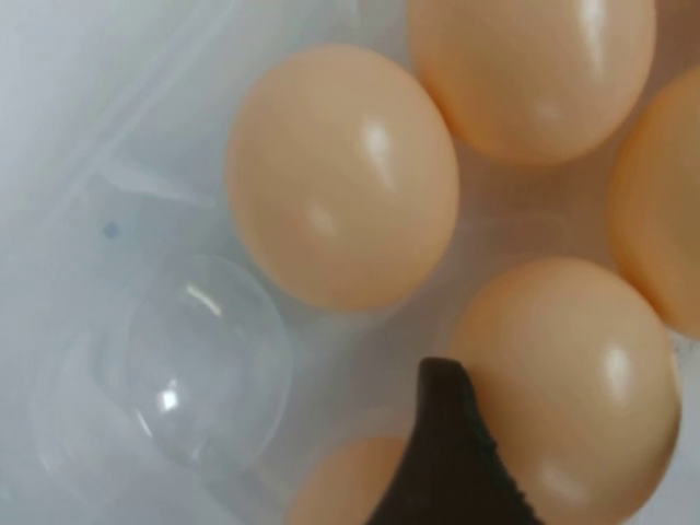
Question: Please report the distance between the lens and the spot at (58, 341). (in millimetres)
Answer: 180

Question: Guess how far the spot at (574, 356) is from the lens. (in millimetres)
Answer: 111

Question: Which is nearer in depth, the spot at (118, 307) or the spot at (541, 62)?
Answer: spot at (541, 62)

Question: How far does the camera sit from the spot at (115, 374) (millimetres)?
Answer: 177

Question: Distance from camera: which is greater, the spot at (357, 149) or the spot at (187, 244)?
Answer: spot at (187, 244)

